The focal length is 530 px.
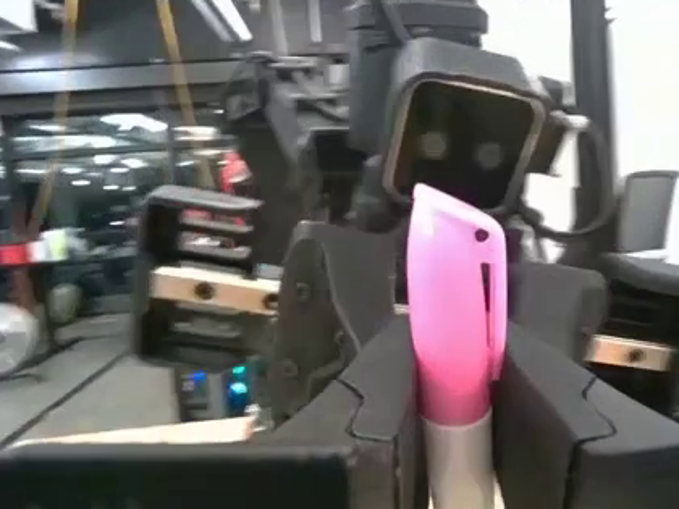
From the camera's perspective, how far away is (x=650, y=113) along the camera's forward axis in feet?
10.901

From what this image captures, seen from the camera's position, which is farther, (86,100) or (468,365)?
(86,100)

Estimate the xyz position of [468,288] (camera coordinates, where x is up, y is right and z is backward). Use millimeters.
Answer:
(-5, 19, -75)

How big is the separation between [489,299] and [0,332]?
433.4 cm

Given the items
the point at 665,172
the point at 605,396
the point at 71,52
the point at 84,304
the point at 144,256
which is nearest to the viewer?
the point at 605,396

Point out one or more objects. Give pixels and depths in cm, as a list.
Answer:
- pink-capped marker (451, 317): 7.6 cm
- pink cap (453, 414): 7.8 cm

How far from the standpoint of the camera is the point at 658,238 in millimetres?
2218

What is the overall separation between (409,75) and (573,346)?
0.094 meters

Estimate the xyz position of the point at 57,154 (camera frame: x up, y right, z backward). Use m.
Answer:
(0.783, -2.177, -4.349)

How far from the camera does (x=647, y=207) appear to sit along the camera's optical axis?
7.382ft

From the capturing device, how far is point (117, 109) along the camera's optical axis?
14.075ft

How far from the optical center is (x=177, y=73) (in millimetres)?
4235

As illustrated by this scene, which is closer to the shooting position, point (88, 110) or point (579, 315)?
point (579, 315)

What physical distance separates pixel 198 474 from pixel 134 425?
128.01 inches

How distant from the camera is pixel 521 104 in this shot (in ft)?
0.515

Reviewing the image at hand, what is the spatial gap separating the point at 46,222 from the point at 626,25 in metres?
4.571

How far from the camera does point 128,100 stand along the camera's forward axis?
427.8 centimetres

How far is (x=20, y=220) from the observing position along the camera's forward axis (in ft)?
14.427
